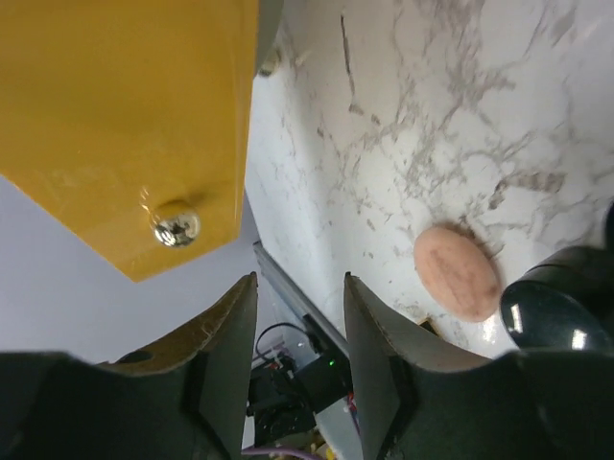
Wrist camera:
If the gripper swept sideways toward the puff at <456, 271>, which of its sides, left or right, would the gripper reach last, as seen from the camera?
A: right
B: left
A
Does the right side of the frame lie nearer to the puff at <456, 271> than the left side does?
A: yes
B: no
A
